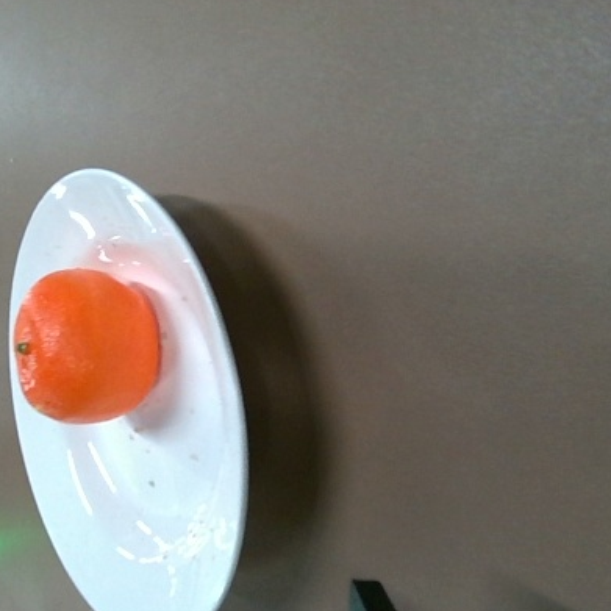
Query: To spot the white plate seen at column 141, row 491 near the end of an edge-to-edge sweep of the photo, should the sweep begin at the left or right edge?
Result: Right
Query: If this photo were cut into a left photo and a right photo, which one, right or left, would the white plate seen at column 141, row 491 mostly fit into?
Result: Left
